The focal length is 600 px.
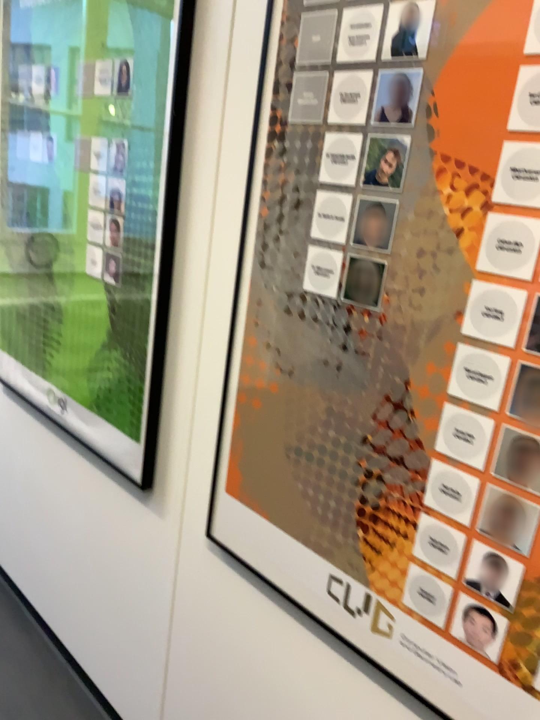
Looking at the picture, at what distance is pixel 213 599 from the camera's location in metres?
1.34

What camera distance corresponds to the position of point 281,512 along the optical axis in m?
1.12

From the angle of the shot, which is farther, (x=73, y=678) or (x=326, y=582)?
(x=73, y=678)

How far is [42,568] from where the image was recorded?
2021 mm

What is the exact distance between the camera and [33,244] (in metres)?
1.74

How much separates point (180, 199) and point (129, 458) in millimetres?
644

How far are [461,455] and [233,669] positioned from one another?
2.63 feet

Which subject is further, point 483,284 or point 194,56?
point 194,56

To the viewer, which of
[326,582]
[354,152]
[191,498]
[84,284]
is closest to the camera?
[354,152]

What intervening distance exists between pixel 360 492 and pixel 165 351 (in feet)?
1.92

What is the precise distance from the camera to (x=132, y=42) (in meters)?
1.28

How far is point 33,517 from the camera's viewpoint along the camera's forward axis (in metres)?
2.03

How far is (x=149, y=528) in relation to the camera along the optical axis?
150 cm

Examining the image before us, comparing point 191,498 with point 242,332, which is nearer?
point 242,332

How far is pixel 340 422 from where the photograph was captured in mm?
1005

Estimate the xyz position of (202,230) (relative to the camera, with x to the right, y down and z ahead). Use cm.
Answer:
(-14, -25, 123)

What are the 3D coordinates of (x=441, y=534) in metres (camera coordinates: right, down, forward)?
(0.25, 0.27, 0.89)

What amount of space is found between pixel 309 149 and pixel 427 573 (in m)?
0.69

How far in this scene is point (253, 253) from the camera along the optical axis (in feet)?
3.62

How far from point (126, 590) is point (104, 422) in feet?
1.53

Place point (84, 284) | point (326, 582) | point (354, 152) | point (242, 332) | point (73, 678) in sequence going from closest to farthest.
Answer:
1. point (354, 152)
2. point (326, 582)
3. point (242, 332)
4. point (84, 284)
5. point (73, 678)

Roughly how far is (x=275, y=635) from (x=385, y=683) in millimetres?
262

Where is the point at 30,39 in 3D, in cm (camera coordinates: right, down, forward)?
(-63, -83, 160)
